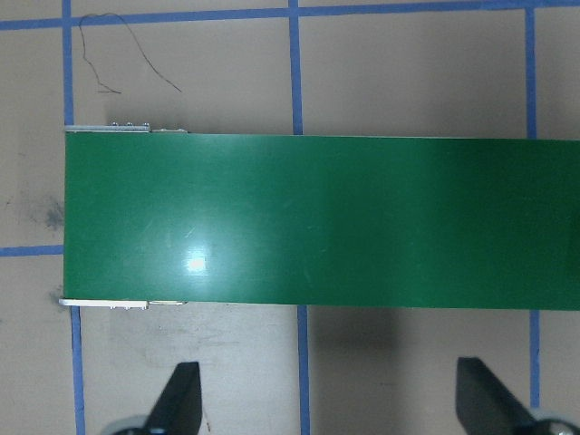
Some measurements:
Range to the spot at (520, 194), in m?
0.373m or so.
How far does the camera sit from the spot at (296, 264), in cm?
It's about 37.5cm away.
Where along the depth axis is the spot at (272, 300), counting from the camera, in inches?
Looks like 14.8in.
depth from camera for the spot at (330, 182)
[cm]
Around 37.5cm.
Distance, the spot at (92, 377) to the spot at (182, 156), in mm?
My estimate is 264mm.
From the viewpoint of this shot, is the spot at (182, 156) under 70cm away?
yes
